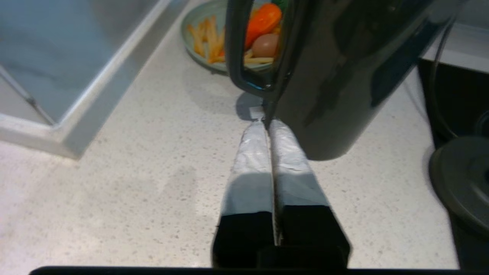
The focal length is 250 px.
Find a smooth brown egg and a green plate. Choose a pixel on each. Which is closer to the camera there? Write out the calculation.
Smooth brown egg: at (264, 48), depth ≈ 39.9 cm
Green plate: at (197, 16), depth ≈ 45.8 cm
Comparison: 39.9 < 45.8
Closer to the camera: smooth brown egg
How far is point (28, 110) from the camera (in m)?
0.251
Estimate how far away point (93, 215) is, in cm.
27.3
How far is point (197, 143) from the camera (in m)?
0.334
